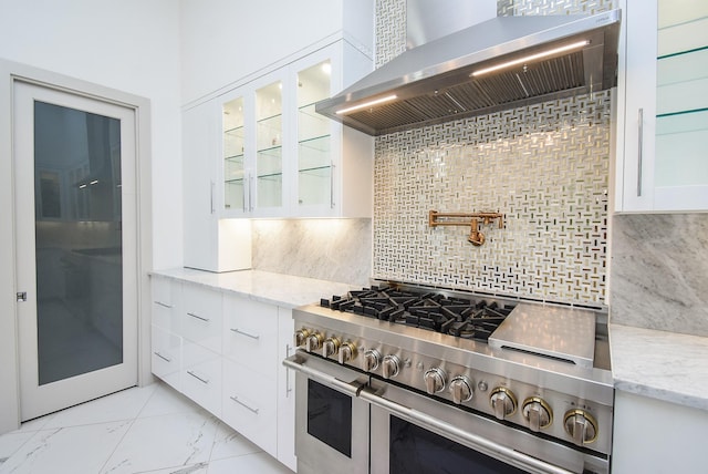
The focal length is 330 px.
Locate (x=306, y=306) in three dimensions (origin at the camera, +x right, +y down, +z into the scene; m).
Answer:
(-0.22, 0.33, 1.54)

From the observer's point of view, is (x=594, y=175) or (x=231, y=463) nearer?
(x=594, y=175)

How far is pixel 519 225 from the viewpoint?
5.00 ft

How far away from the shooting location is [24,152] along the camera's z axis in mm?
2195

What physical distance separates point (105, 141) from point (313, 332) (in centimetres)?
240

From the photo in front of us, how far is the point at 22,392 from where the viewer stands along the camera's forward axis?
2.21 metres

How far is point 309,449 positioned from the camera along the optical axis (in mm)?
1488

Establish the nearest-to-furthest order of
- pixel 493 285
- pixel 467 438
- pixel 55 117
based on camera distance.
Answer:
pixel 467 438
pixel 493 285
pixel 55 117

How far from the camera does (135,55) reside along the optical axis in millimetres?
2668

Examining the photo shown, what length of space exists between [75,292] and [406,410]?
8.61 ft

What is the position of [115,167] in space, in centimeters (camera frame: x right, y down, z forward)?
(-191, -55, 260)

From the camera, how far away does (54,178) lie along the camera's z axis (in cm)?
232

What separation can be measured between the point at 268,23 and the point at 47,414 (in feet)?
10.1

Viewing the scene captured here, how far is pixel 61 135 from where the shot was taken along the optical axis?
92.5 inches

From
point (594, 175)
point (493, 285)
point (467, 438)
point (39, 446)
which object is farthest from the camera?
point (39, 446)

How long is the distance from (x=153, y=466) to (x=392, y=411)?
154 centimetres

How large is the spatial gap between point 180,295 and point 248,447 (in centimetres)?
114

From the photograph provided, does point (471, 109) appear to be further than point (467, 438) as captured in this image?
Yes

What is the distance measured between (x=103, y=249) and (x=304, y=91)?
2028 millimetres

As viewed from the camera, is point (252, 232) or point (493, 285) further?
point (252, 232)

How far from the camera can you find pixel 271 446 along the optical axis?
1740 millimetres

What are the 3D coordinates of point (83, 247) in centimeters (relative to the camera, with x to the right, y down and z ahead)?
(-205, 8, 246)

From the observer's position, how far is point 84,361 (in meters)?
2.47
